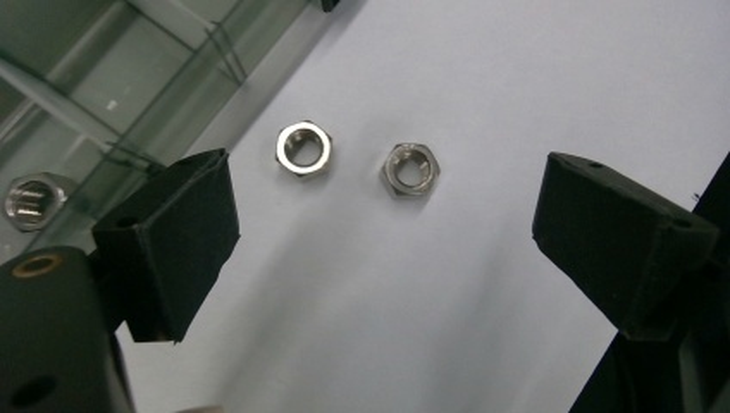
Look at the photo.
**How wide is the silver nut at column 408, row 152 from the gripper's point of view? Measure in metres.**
0.022 metres

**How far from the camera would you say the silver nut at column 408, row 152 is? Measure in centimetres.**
14.8 centimetres

